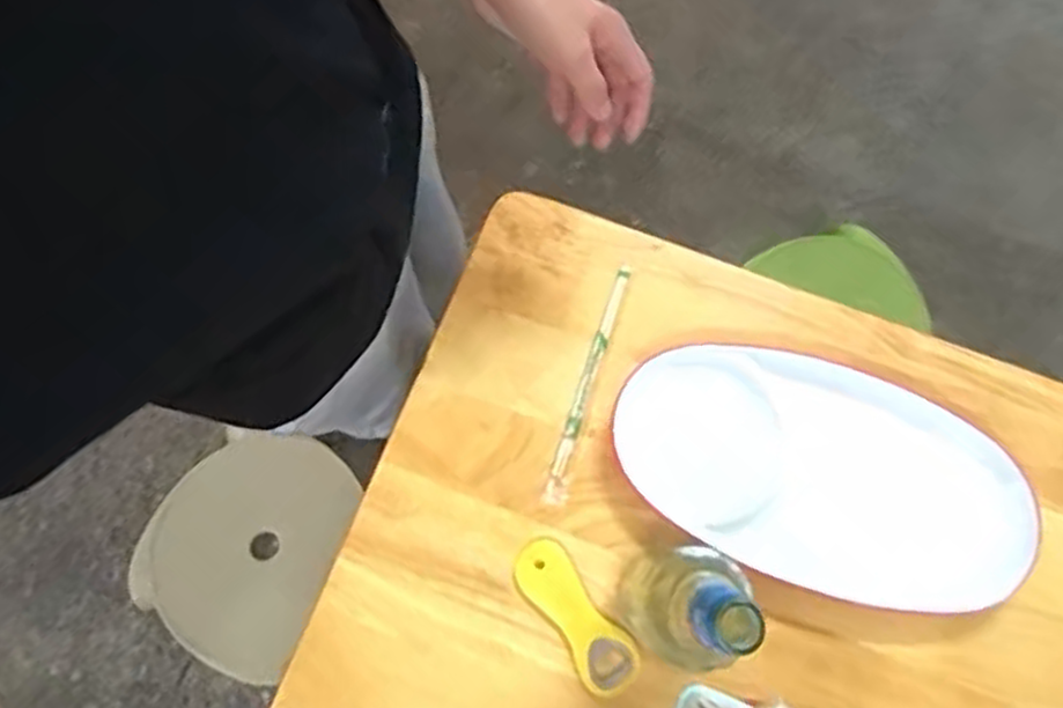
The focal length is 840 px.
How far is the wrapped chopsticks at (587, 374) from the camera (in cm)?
73.1
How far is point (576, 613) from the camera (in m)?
0.663
